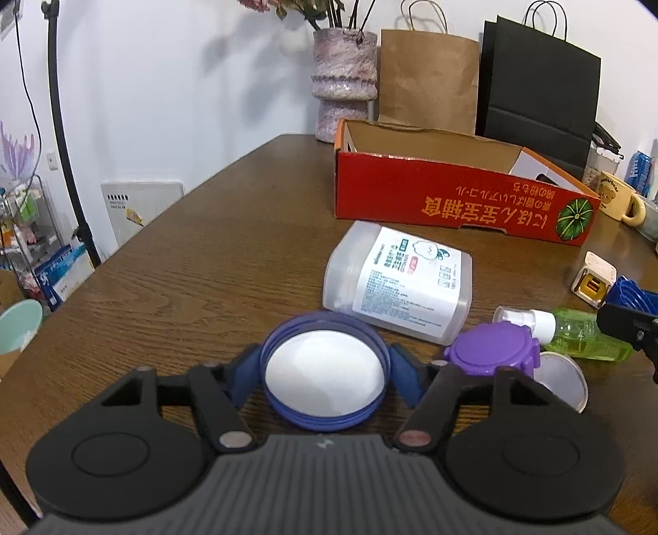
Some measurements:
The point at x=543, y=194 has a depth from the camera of 26.1 cm.
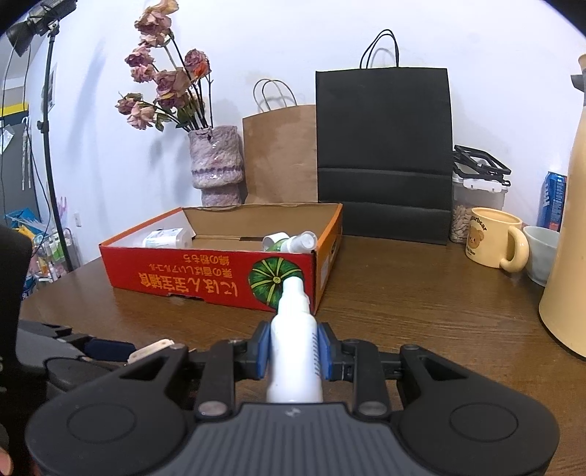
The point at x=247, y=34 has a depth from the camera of 52.2 cm.
